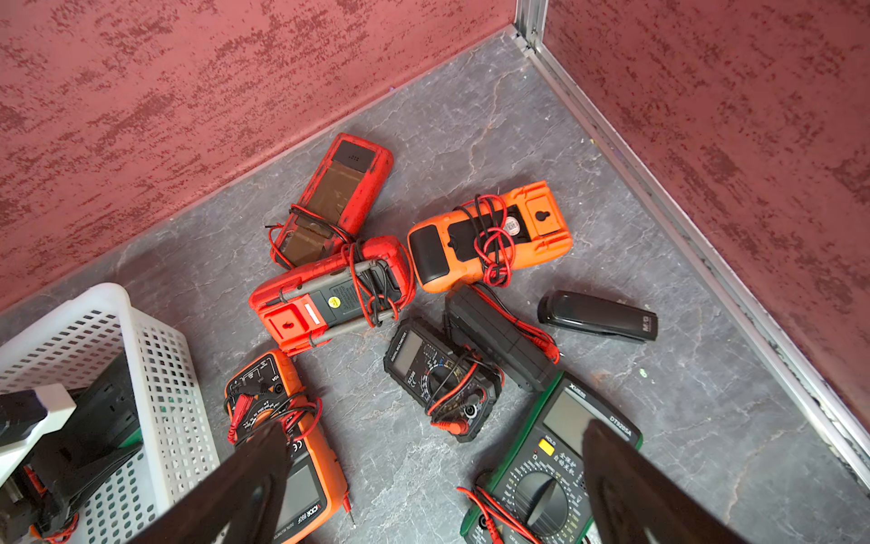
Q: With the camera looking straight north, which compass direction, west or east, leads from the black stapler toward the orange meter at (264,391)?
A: West.
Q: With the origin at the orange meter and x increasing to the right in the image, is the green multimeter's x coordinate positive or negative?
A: Positive.
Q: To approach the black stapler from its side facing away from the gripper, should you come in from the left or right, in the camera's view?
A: Right.
